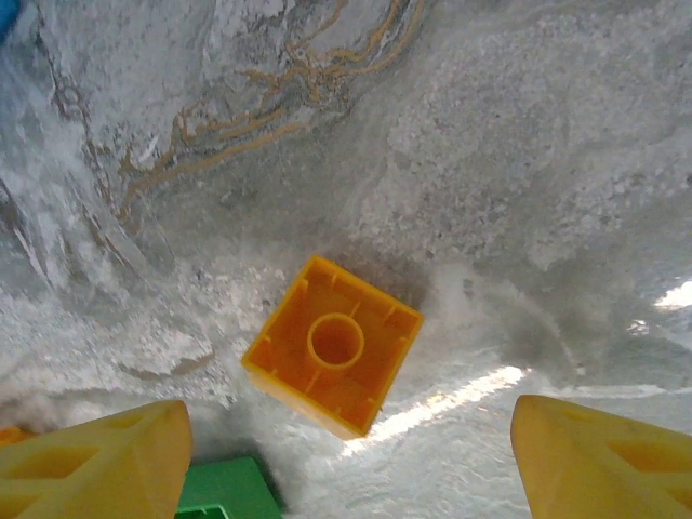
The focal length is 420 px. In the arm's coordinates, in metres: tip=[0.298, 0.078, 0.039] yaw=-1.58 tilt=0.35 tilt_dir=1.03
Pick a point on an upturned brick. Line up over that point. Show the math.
Upturned brick: pixel (333, 344)
Spot straight below the gripper: (352, 419)
Gap right in the picture: about -0.010 m
Gap up in the picture: about 0.010 m
Picture right, in the arm's axes = (cos(yaw), sin(yaw)) = (cos(-1.58), sin(-1.58)) = (-0.009, -1.000)
Picture up, in the arm's axes = (-sin(yaw), cos(yaw)) = (1.000, -0.009)
Move = gap right * picture right + gap up * picture up = -0.010 * (-0.009, -1.000) + 0.010 * (1.000, -0.009) = (0.010, 0.010) m
Target = tip + move = (0.298, 0.078) + (0.010, 0.010) = (0.308, 0.088) m
Distance to move = sqrt(0.010^2 + 0.010^2) = 0.014 m
Lined up before moving (within 0.02 m)? 0.014 < 0.02, so yes
